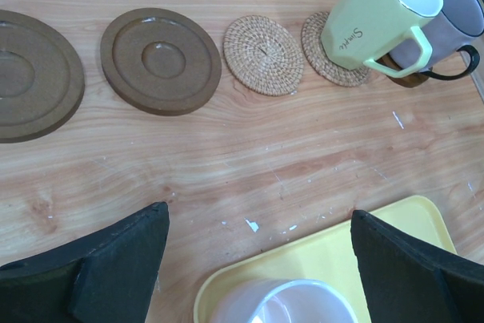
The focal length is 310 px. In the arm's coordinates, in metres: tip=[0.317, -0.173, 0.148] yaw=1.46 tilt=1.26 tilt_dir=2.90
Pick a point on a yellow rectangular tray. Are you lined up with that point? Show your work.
Yellow rectangular tray: pixel (322, 256)
Where the gripper would land if lowered straight down: (200, 246)
Error right in the picture: about 0.120 m
Error up in the picture: about -0.002 m
Picture right, in the arm's axes = (cos(yaw), sin(yaw)) = (cos(1.46), sin(1.46)) = (0.111, 0.994)
Picture up, in the arm's axes = (-sin(yaw), cos(yaw)) = (-0.994, 0.111)
Move = error right * picture right + error up * picture up = 0.120 * (0.111, 0.994) + (-0.002) * (-0.994, 0.111) = (0.015, 0.119) m
Target = tip + move = (0.317, -0.173) + (0.015, 0.119) = (0.332, -0.054) m
Distance to move = sqrt(0.015^2 + 0.119^2) = 0.120 m
Lined up (within 0.02 m)? 0.120 >= 0.02, so no
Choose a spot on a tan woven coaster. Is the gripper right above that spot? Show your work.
Tan woven coaster: pixel (263, 54)
Where the gripper would land if lowered straight down: (200, 246)
Error right in the picture: about 0.048 m
Error up in the picture: about 0.209 m
Picture right, in the arm's axes = (cos(yaw), sin(yaw)) = (cos(1.46), sin(1.46)) = (0.111, 0.994)
Picture up, in the arm's axes = (-sin(yaw), cos(yaw)) = (-0.994, 0.111)
Move = error right * picture right + error up * picture up = 0.048 * (0.111, 0.994) + 0.209 * (-0.994, 0.111) = (-0.202, 0.071) m
Target = tip + move = (0.317, -0.173) + (-0.202, 0.071) = (0.115, -0.102) m
Distance to move = sqrt((-0.202)^2 + 0.071^2) = 0.214 m
Lined up (within 0.02 m)? 0.214 >= 0.02, so no
